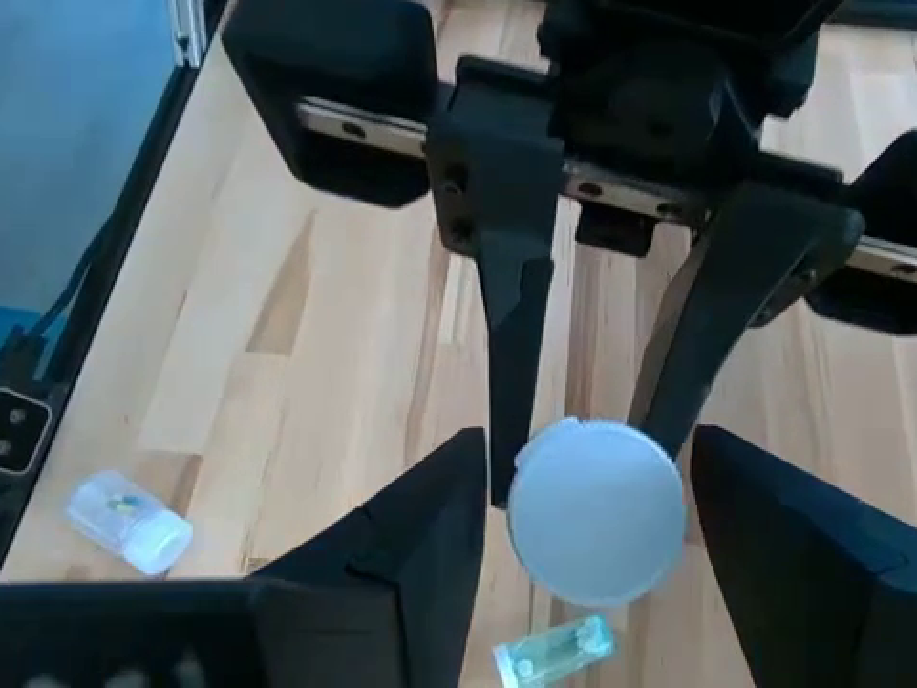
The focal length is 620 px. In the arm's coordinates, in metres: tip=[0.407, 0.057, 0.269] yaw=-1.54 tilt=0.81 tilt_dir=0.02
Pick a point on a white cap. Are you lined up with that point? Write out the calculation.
White cap: pixel (595, 497)
Where the gripper would land if it went straight down: (601, 449)
Offset right in the image ≈ -0.002 m
Offset up in the image ≈ -0.011 m
Image right, in the arm's axes = (cos(yaw), sin(yaw)) = (cos(-1.54), sin(-1.54)) = (0.031, -1.000)
Image up, in the arm's axes = (-sin(yaw), cos(yaw)) = (1.000, 0.031)
Move = offset right × image right + offset up × image up = -0.002 × (0.031, -1.000) + (-0.011) × (1.000, 0.031) = (-0.011, 0.002) m
Goal = tip + move = (0.407, 0.057) + (-0.011, 0.002) = (0.396, 0.059) m
Length of the move = √((-0.011)² + 0.002²) = 0.011 m
Lined up (within 0.02 m)? 0.011 < 0.02, so yes
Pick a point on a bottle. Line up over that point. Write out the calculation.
Bottle: pixel (119, 515)
Where the gripper would land if it went straight down: (601, 449)
Offset right in the image ≈ -0.244 m
Offset up in the image ≈ 0.033 m (as if seen from straight overhead; perspective puts the point's pixel below the landing spot)
Image right, in the arm's axes = (cos(yaw), sin(yaw)) = (cos(-1.54), sin(-1.54)) = (0.031, -1.000)
Image up, in the arm's axes = (-sin(yaw), cos(yaw)) = (1.000, 0.031)
Move = offset right × image right + offset up × image up = -0.244 × (0.031, -1.000) + 0.033 × (1.000, 0.031) = (0.025, 0.245) m
Goal = tip + move = (0.407, 0.057) + (0.025, 0.245) = (0.432, 0.302) m
Length of the move = √(0.025² + 0.245²) = 0.246 m
Lined up already (within 0.02 m)? 0.246 ≥ 0.02, so no
